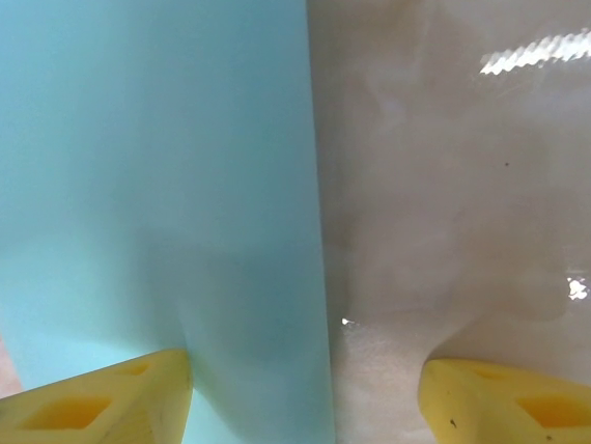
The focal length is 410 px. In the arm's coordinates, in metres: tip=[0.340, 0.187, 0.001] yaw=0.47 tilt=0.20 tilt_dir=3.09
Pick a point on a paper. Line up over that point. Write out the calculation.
Paper: pixel (145, 168)
Spot straight below the gripper: (314, 368)
Gap right in the image ≈ -0.030 m
Gap up in the image ≈ 0.048 m
Image right, in the arm's axes = (cos(yaw), sin(yaw)) = (cos(0.47), sin(0.47)) = (0.892, 0.453)
Image up, in the arm's axes = (-sin(yaw), cos(yaw)) = (-0.453, 0.892)
Move = gap right × image right + gap up × image up = -0.030 × (0.892, 0.453) + 0.048 × (-0.453, 0.892) = (-0.049, 0.029) m
Goal = tip + move = (0.340, 0.187) + (-0.049, 0.029) = (0.291, 0.216) m
Distance to move = √((-0.049)² + 0.029²) = 0.057 m
Lined up to begin with (within 0.02 m)? 0.057 ≥ 0.02, so no
